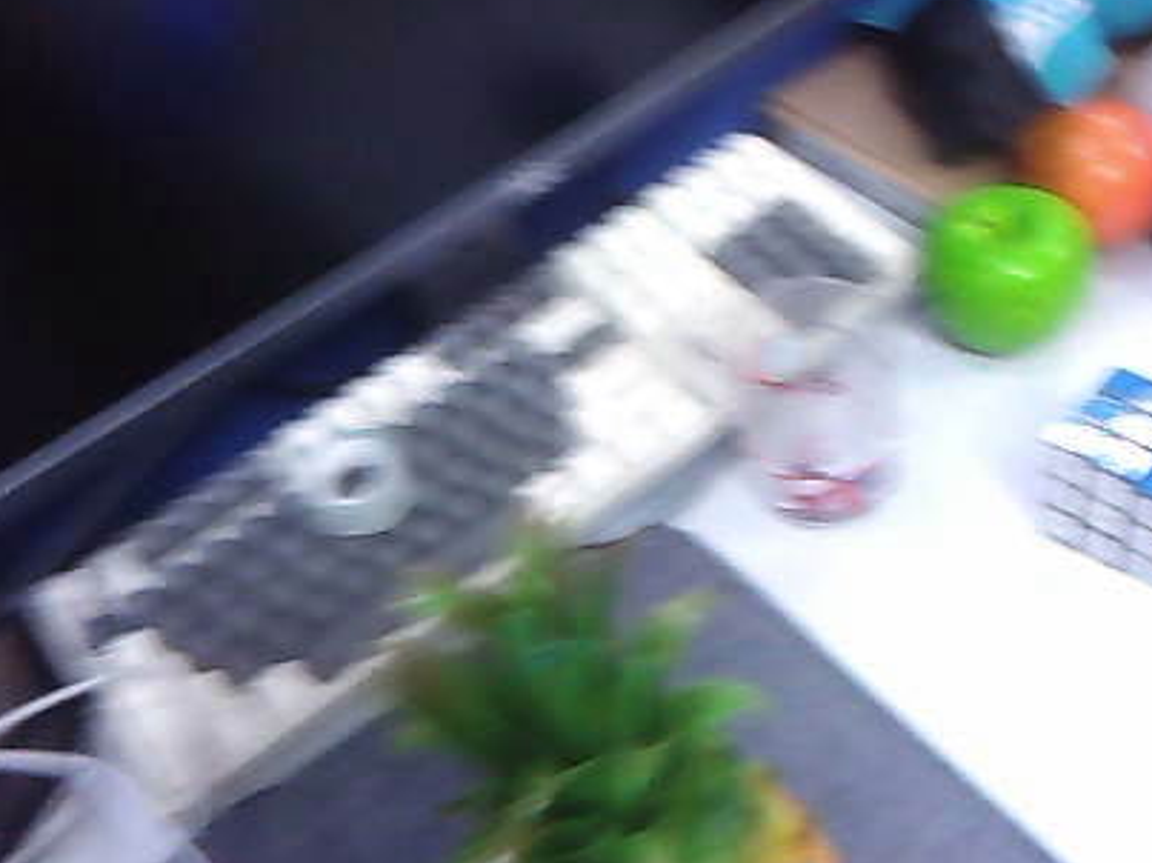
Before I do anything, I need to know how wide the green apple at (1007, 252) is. 7.8 cm
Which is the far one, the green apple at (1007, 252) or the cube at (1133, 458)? It would be the green apple.
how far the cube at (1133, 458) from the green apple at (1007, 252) Approximately 13.1 cm.
